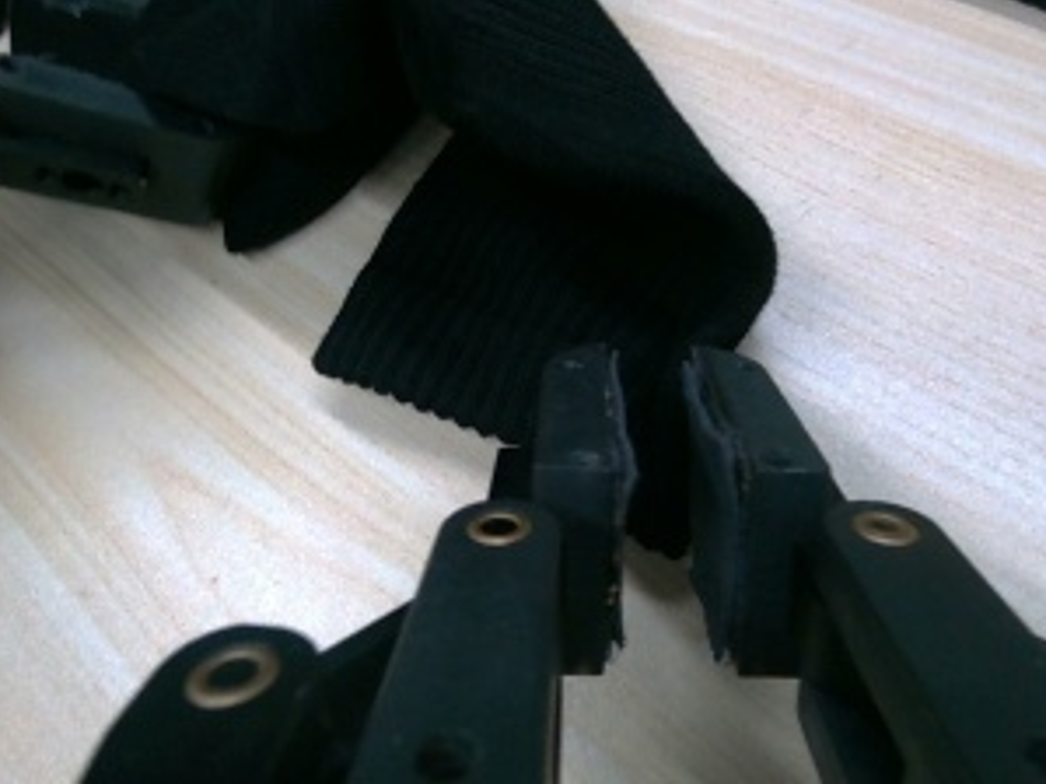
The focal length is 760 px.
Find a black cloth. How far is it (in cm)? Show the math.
Location: (575, 236)
Edges: (323, 340), (651, 84)
Size in the image = √((651 − 323)² + (340 − 84)²) = 416 px
Real size ≈ 6.4 cm
Distance from the camera = focal length × real size / size in the image = 760 × 6.4 / 416 = 11.7 cm
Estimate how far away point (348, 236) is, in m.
0.14
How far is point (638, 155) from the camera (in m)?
0.10
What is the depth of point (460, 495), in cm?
11.5
